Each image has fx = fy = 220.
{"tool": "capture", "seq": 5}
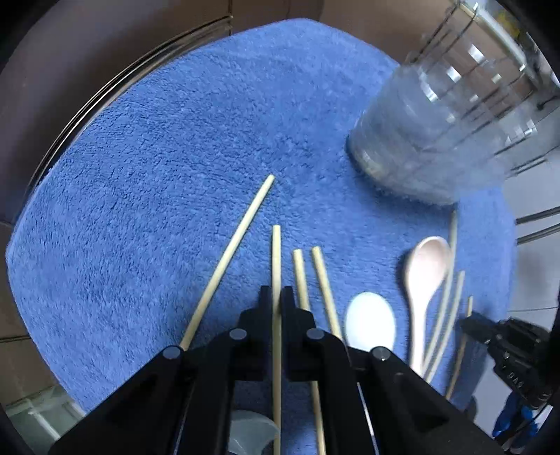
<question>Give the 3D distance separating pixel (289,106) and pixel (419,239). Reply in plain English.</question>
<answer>Pixel (289,106) and pixel (419,239) sit about 15.3 centimetres from each other.</answer>
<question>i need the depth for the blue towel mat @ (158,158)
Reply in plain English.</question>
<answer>Relative to the camera, the blue towel mat @ (158,158) sits at a depth of 12.9 centimetres.</answer>
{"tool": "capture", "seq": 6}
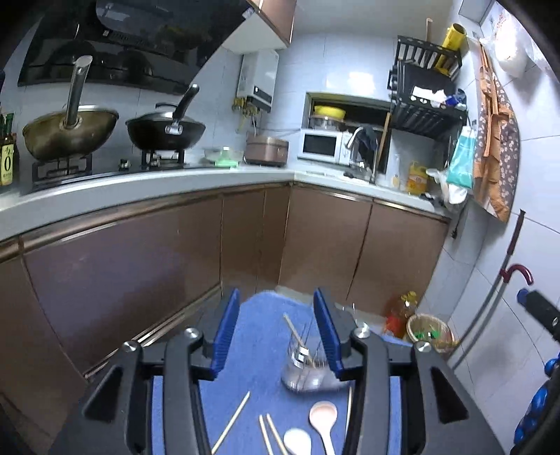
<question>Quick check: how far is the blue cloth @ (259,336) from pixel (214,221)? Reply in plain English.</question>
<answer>The distance of the blue cloth @ (259,336) from pixel (214,221) is about 35.4 centimetres.</answer>
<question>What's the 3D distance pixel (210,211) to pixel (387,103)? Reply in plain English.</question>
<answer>From pixel (210,211) to pixel (387,103) it is 156.4 centimetres.</answer>
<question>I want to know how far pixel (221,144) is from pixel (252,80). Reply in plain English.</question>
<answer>In the real scene, pixel (221,144) and pixel (252,80) are separated by 51.7 centimetres, point to point.</answer>
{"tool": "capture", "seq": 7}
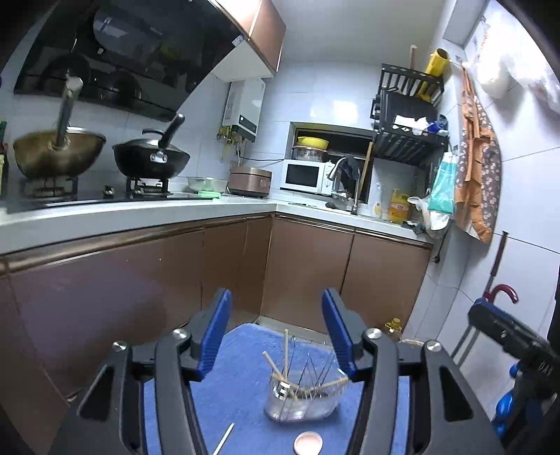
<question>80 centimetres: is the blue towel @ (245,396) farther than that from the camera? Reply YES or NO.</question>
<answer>NO.</answer>
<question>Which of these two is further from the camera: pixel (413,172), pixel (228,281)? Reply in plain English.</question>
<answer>Looking at pixel (413,172) and pixel (228,281), the one further back is pixel (413,172).</answer>
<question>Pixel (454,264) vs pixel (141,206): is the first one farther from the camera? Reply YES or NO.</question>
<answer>YES.</answer>
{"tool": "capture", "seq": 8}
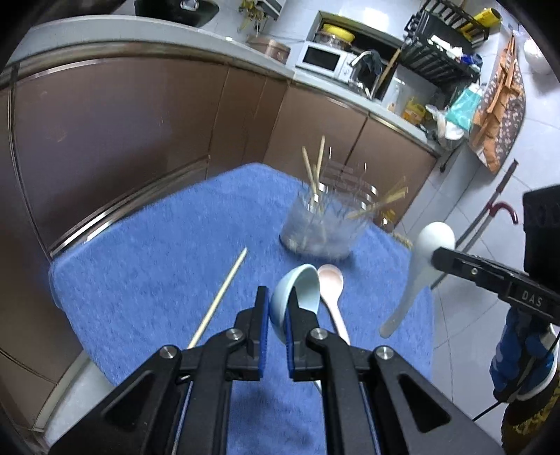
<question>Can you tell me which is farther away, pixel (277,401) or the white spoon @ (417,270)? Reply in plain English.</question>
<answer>For pixel (277,401) versus the white spoon @ (417,270), the deeper object is pixel (277,401).</answer>
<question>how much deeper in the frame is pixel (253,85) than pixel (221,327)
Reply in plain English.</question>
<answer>Relative to the camera, pixel (253,85) is deeper than pixel (221,327) by 41.6 centimetres.</answer>
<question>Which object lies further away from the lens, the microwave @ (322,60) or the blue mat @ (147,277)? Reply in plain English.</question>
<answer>From the camera's viewpoint, the farther of the microwave @ (322,60) and the blue mat @ (147,277) is the microwave.</answer>
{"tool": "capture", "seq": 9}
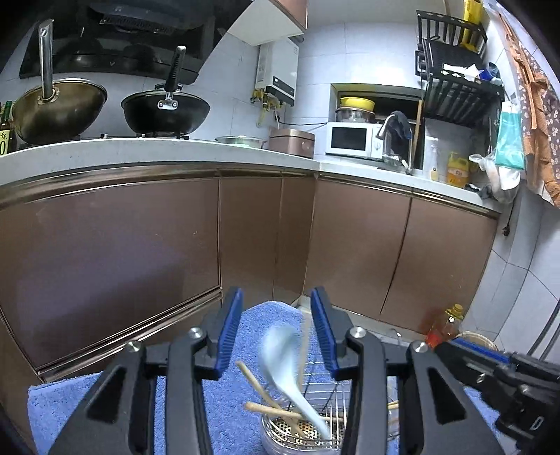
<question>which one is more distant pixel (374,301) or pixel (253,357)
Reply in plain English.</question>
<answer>Seen from the camera, of pixel (374,301) and pixel (253,357) the further one is pixel (374,301).</answer>
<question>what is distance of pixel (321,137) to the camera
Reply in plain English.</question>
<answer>The camera sees pixel (321,137) at a depth of 142.8 centimetres.</answer>
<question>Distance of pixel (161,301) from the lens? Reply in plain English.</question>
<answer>Pixel (161,301) sits 42.1 centimetres from the camera.</answer>
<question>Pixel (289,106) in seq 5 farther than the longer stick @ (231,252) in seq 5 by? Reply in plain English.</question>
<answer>The difference in camera distance, pixel (289,106) in seq 5 minus the longer stick @ (231,252) in seq 5, is 3.1 centimetres.</answer>
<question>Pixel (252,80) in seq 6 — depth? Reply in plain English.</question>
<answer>Seen from the camera, pixel (252,80) in seq 6 lies at a depth of 119.0 centimetres.</answer>
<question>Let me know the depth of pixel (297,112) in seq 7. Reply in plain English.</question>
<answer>Judging by eye, pixel (297,112) in seq 7 is 157.9 centimetres from the camera.</answer>
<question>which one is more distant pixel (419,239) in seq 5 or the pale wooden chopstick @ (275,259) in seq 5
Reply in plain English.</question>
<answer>Seen from the camera, of pixel (419,239) in seq 5 and the pale wooden chopstick @ (275,259) in seq 5 the further one is pixel (419,239) in seq 5.</answer>
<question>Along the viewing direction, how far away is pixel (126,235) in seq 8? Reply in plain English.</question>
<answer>The distance from the camera to pixel (126,235) in seq 8 comes out to 27.3 centimetres.</answer>
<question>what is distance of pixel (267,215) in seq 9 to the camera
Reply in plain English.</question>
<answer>Pixel (267,215) in seq 9 lies at roughly 70.7 centimetres from the camera.</answer>
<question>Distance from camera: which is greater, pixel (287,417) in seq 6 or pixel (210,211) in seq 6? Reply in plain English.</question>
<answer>Seen from the camera, of pixel (287,417) in seq 6 and pixel (210,211) in seq 6 the further one is pixel (210,211) in seq 6.</answer>
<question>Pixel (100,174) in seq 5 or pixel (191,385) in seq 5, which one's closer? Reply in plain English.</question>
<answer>Between pixel (191,385) in seq 5 and pixel (100,174) in seq 5, the one closer to the camera is pixel (191,385) in seq 5.</answer>
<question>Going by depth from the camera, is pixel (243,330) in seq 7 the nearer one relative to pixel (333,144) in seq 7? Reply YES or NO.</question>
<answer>YES.</answer>
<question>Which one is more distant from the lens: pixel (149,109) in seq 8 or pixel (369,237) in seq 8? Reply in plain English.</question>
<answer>Seen from the camera, of pixel (149,109) in seq 8 and pixel (369,237) in seq 8 the further one is pixel (369,237) in seq 8.</answer>
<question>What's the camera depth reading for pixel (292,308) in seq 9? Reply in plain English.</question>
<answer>The range from the camera to pixel (292,308) in seq 9 is 45.4 centimetres.</answer>
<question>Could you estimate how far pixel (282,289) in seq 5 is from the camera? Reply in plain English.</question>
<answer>The distance from the camera to pixel (282,289) in seq 5 is 12.0 centimetres.</answer>
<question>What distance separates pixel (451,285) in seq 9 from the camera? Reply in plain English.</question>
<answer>Along the camera's viewing axis, pixel (451,285) in seq 9 is 70.5 centimetres out.</answer>
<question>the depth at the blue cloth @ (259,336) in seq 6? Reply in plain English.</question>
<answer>Measured from the camera, the blue cloth @ (259,336) in seq 6 is 47.1 centimetres away.</answer>
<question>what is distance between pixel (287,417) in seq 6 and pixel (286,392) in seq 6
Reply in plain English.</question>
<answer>The direct distance between pixel (287,417) in seq 6 and pixel (286,392) in seq 6 works out to 5.8 centimetres.</answer>
